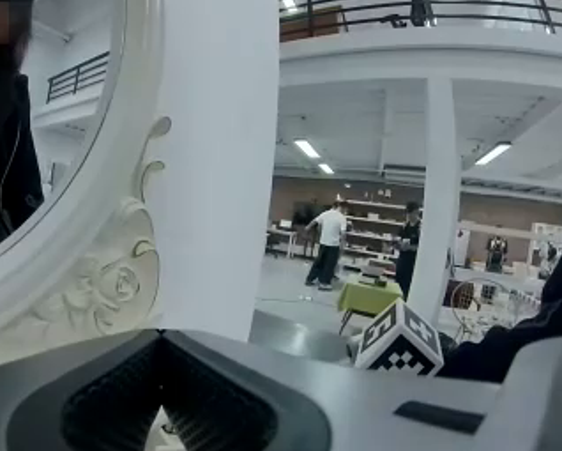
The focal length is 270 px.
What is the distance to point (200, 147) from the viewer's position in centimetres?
43.8

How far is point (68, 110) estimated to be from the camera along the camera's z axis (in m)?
0.21

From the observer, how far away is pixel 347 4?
2805 mm

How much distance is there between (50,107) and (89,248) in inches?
6.54

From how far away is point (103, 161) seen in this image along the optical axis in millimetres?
238

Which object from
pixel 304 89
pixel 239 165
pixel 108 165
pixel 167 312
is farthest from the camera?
pixel 304 89

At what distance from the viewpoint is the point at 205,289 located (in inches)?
21.67

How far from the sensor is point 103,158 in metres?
0.24

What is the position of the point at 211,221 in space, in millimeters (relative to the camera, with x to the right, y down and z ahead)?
(-135, -6, 521)

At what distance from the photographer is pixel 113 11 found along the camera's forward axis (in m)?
0.23

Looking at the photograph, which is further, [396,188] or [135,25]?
[396,188]

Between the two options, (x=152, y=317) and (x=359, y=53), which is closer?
(x=152, y=317)

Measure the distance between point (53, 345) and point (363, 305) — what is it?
313.5cm

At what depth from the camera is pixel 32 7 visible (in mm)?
136

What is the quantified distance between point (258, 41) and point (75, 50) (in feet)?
1.97

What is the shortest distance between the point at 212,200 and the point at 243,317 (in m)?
0.47

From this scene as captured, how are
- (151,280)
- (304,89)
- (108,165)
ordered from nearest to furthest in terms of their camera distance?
(108,165), (151,280), (304,89)

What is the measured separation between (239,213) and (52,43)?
0.54 meters

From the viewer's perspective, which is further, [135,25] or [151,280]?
[151,280]

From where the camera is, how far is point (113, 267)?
270mm

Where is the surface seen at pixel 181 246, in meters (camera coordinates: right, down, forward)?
(-0.164, 0.039, 0.429)

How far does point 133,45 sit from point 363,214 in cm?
566.2

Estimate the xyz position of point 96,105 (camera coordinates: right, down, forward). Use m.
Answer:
(-0.206, -0.144, 0.239)
